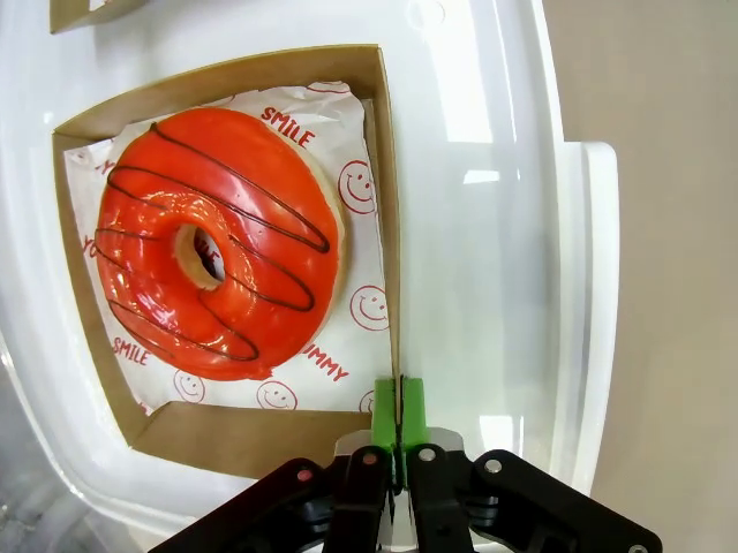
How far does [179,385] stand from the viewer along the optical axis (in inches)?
6.91

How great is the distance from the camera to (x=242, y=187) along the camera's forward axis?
0.112 metres

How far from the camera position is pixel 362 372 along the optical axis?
160 mm

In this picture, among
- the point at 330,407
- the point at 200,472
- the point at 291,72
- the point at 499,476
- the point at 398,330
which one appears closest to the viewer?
the point at 499,476

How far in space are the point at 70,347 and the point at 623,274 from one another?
0.905 feet

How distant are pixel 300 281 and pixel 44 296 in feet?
0.599

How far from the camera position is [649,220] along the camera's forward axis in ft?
0.417

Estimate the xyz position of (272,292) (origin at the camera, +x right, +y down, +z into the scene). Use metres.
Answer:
(-0.028, 0.003, 0.119)

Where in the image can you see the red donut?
(213, 259)

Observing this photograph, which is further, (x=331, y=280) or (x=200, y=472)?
(x=200, y=472)

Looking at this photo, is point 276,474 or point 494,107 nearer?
point 276,474

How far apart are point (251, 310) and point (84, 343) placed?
0.144 meters

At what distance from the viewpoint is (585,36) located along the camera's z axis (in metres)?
0.113

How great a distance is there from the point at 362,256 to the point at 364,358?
0.041 metres

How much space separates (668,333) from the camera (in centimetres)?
13.7

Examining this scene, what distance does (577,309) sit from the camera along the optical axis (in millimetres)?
116

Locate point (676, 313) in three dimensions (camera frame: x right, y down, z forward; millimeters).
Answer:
(122, 12, 134)

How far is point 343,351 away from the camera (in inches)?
6.23
